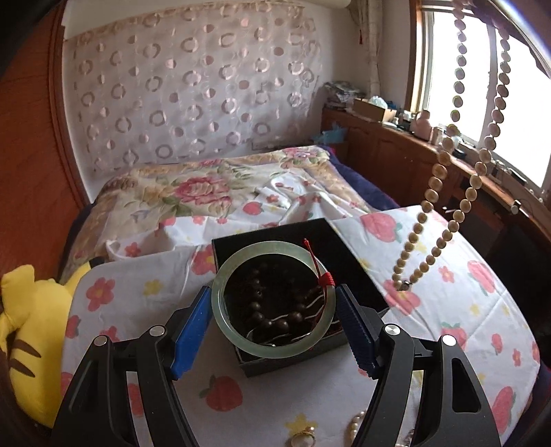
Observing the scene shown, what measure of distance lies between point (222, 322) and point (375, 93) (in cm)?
221.8

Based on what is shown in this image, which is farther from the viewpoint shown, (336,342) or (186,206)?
(186,206)

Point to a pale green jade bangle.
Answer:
(275,351)

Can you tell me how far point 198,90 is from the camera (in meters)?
1.389

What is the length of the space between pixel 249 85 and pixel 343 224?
5.852 ft

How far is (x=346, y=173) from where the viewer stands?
110.0 centimetres

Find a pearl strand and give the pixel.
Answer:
(358, 424)

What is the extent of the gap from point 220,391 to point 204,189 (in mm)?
896

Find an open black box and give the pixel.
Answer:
(347, 247)

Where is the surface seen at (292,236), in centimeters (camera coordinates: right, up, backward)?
(1.9, -0.2, -23.1)

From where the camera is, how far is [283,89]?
161.7 cm

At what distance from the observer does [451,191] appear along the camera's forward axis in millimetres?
937

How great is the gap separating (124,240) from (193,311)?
642mm

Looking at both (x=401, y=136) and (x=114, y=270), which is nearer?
(x=114, y=270)

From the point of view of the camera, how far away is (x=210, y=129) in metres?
1.663

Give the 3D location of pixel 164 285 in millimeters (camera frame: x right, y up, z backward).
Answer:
(-134, -62, -226)

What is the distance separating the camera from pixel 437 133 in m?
1.070

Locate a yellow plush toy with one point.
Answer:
[31, 326]

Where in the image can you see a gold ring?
(303, 438)

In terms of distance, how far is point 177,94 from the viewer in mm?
1338

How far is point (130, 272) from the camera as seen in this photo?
0.772 feet

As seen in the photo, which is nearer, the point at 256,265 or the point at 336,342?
the point at 336,342

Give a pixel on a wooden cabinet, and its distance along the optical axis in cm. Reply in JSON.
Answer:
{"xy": [396, 158], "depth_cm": 128.9}
